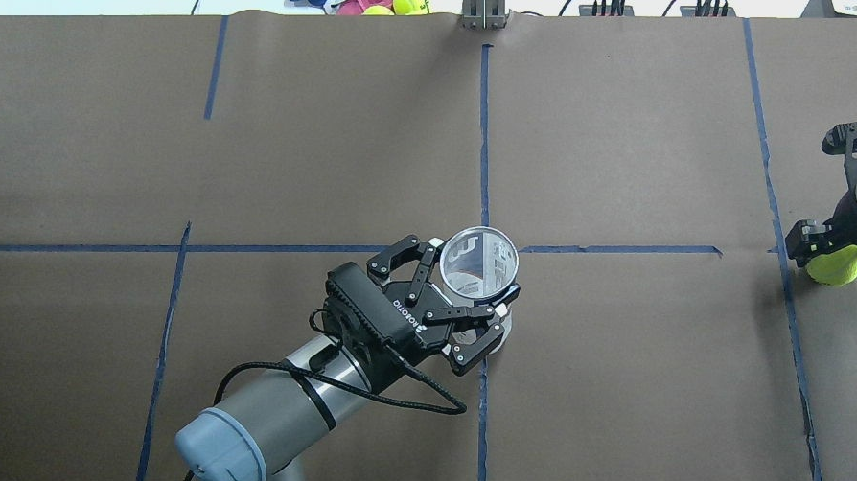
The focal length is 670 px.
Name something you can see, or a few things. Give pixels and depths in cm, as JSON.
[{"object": "white tennis ball can", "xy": [478, 263], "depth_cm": 74.7}, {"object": "aluminium frame post", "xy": [482, 5], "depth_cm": 99.0}, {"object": "yellow ball among toys", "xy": [408, 0], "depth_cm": 111.3}, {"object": "pink and blue toy pile", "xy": [335, 0], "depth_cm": 116.3}]
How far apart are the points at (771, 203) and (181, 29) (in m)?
0.913
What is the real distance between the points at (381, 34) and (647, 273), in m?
0.551
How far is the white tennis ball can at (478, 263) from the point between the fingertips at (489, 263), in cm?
7.1
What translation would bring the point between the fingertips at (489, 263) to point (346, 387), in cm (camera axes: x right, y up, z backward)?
-12.0, -11.7, 10.6
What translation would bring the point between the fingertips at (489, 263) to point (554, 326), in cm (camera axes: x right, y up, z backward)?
8.1, -6.3, -18.0
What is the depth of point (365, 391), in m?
0.586
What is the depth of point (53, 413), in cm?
81.4
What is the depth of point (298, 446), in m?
0.562
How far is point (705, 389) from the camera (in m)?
0.830
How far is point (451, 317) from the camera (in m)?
0.626
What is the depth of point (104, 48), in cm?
101.7
